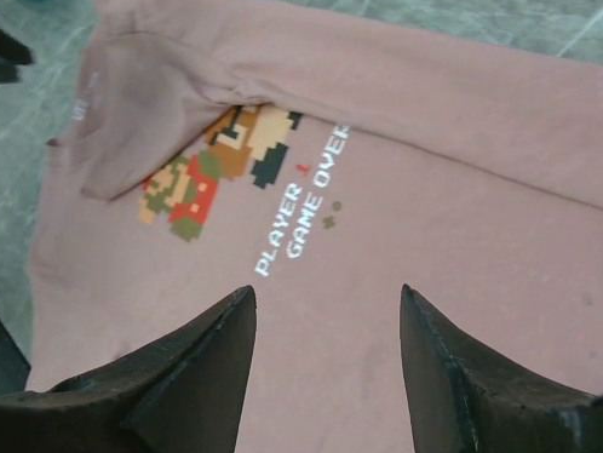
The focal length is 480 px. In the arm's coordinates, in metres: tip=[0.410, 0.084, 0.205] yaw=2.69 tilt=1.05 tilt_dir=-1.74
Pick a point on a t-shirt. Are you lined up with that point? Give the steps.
T-shirt: pixel (317, 158)
Going straight down, the gripper lands at: (466, 295)
Offset right in the picture ≈ -0.113 m
Offset up in the picture ≈ 0.107 m
Picture right, in the arm's axes = (cos(yaw), sin(yaw)) = (cos(2.69), sin(2.69)) = (-0.900, 0.436)
Picture up, in the arm's axes = (-sin(yaw), cos(yaw)) = (-0.436, -0.900)
Move = offset right × picture right + offset up × picture up = -0.113 × (-0.900, 0.436) + 0.107 × (-0.436, -0.900) = (0.055, -0.146) m
New position = tip + move = (0.410, 0.084) + (0.055, -0.146) = (0.465, -0.062) m
Length of the move = √(0.055² + (-0.146)²) = 0.156 m
Lined up (within 0.02 m)? 0.156 ≥ 0.02, so no
